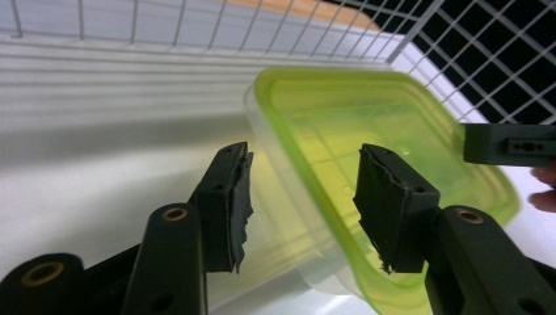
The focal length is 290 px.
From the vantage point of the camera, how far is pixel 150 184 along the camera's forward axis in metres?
0.128

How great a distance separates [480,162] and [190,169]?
0.171 metres

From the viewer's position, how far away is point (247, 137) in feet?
0.562

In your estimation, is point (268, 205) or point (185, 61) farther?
point (185, 61)

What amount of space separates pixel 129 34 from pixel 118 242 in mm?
132

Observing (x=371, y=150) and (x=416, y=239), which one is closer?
(x=416, y=239)

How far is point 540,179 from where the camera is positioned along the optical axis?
7.40 inches

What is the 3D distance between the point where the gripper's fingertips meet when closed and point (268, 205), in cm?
4.4

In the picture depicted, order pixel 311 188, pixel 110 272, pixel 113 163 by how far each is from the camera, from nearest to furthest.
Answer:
pixel 110 272 < pixel 311 188 < pixel 113 163

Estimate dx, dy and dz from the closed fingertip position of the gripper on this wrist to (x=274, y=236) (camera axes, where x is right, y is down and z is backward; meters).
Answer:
(-0.011, 0.032, -0.028)

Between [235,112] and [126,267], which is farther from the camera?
[235,112]

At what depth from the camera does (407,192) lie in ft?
0.243

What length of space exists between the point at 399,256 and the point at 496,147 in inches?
5.32

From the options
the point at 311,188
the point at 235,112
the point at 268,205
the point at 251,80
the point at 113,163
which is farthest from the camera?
the point at 251,80

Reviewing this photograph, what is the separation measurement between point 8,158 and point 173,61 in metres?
0.102

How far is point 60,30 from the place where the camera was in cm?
15.6

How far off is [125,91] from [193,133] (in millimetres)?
42

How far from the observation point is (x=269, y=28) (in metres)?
0.264

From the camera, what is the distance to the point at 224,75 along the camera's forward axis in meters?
0.195

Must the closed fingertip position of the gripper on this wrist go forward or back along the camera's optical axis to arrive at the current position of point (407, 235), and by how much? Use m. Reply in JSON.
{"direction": "back", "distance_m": 0.037}

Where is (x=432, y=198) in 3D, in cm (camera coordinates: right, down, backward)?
(4.0, 1.1, -7.3)

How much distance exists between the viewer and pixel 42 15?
15.7 centimetres

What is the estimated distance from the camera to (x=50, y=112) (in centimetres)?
12.7

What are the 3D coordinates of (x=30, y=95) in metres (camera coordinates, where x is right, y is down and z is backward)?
(-0.112, -0.028, -0.127)

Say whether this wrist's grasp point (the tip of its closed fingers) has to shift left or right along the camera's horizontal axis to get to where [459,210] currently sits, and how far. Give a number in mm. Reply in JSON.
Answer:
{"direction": "right", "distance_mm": 35}

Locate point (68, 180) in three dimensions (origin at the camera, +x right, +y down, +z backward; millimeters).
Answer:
(-85, 9, -114)

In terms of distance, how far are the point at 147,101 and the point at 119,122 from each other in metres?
0.021
